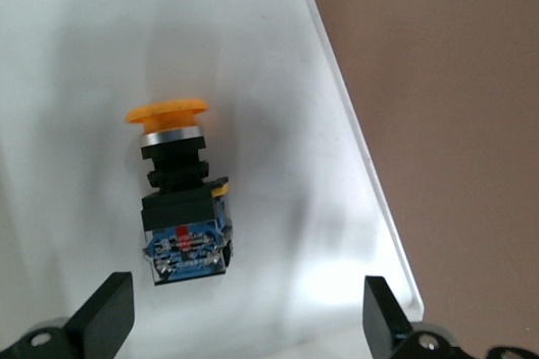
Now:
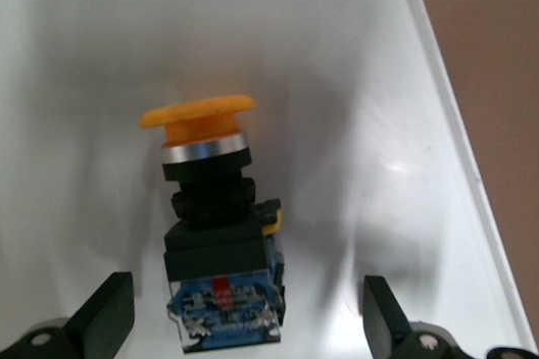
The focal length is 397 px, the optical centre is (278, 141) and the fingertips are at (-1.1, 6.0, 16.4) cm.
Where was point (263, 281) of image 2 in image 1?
[212, 228]
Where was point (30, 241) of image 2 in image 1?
[36, 215]
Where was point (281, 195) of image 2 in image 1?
[229, 174]
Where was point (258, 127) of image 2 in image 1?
[212, 125]
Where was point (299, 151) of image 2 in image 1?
[242, 141]
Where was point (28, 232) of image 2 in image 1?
[34, 208]
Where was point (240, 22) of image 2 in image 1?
[199, 49]
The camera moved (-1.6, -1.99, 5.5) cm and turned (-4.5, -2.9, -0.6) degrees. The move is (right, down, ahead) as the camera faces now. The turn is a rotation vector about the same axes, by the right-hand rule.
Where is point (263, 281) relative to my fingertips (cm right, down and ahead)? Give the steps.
Same point in image 1: (212, 228)
Lens distortion: small
Without the rotation = (212, 228) rotated by (4.5, 2.9, 0.6) degrees = (233, 195)
Disparity in y = 195 - 281 = -86 px
Pixels from centre = 195 - 141 = 54 px
Depth = (focal length × move down - pixels from centre × move ahead) / disparity = (397 × (-1.99) - 54 × 5.5) / (-86) = (-790.03 - 297) / (-86) = -1087.03 / (-86) = 12.6 cm
Right of the camera = (x - centre x) × depth / focal length = (263 - 278) × 12.6 / 397 = -0.5 cm
Down from the camera = (y - centre y) × depth / focal length = (281 - 141) × 12.6 / 397 = 4.4 cm
From the fingertips = (right, down, depth) - fingertips = (-0.5, 4.4, 12.6) - (-1.1, 6.0, 16.4) = (0.6, -1.6, -3.8) cm
Would closing now pinch that exact spot? no
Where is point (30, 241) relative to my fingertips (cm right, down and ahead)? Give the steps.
Same point in image 1: (36, 215)
Lens distortion: small
Without the rotation = (36, 215) rotated by (4.5, 2.9, 0.6) degrees = (65, 179)
Disparity in y = 179 - 241 = -62 px
Pixels from centre = 179 - 141 = 38 px
Depth = (focal length × move down - pixels from centre × move ahead) / disparity = (397 × (-1.99) - 38 × 5.5) / (-62) = (-790.03 - 209) / (-62) = -999.03 / (-62) = 16.1 cm
Right of the camera = (x - centre x) × depth / focal length = (30 - 278) × 16.1 / 397 = -10.1 cm
Down from the camera = (y - centre y) × depth / focal length = (241 - 141) × 16.1 / 397 = 4.1 cm
From the fingertips = (right, down, depth) - fingertips = (-10.1, 4.1, 16.1) - (-1.1, 6.0, 16.4) = (-9.0, -1.9, -0.3) cm
Would closing now pinch that exact spot? no
